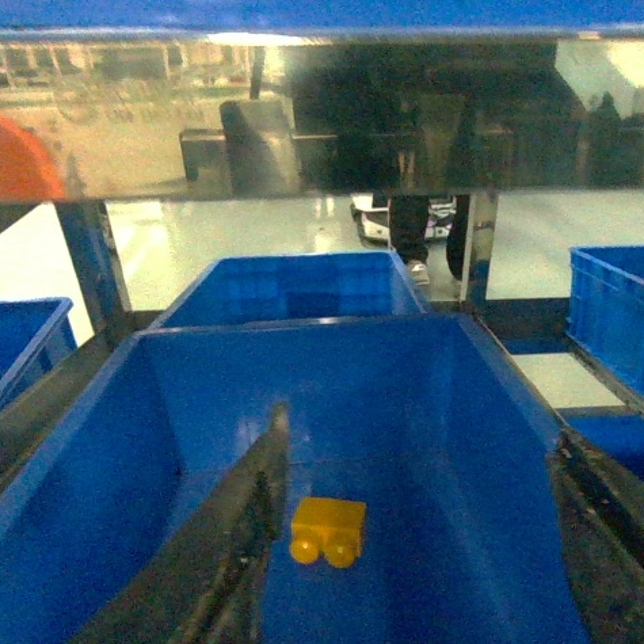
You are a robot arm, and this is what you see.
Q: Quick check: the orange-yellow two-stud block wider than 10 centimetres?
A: no
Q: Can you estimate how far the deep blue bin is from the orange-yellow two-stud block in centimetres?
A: 20.5 centimetres
